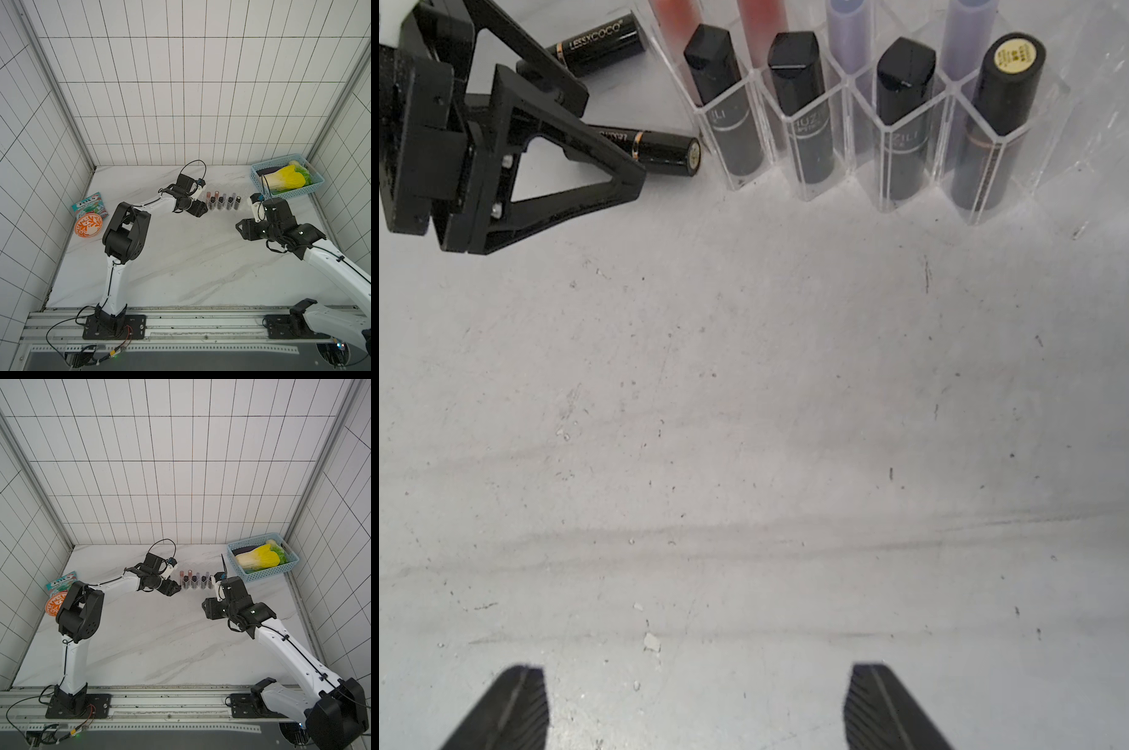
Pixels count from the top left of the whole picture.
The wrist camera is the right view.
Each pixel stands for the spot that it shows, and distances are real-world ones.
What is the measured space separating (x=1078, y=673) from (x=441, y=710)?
284mm

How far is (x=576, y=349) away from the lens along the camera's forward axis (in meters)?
0.302

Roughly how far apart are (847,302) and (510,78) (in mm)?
170

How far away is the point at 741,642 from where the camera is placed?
0.828ft

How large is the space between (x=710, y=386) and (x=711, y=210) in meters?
0.091

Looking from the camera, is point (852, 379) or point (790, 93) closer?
point (790, 93)

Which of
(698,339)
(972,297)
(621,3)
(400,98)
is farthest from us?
(621,3)

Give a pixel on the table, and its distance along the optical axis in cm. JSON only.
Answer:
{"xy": [697, 389], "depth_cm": 28.3}

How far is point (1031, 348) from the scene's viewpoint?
26.0cm

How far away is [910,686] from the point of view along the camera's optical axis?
0.780ft

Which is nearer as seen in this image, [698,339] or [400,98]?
[400,98]

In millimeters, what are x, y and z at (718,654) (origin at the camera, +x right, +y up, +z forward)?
(-17, -115, 253)

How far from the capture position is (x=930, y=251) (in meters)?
0.278

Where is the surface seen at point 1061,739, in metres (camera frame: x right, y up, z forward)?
(0.112, -0.125, 0.225)

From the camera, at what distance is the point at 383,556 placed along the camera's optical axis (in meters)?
0.295

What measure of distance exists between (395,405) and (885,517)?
27.8cm

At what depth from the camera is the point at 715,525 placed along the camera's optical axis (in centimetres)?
26.6

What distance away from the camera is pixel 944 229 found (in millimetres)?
280
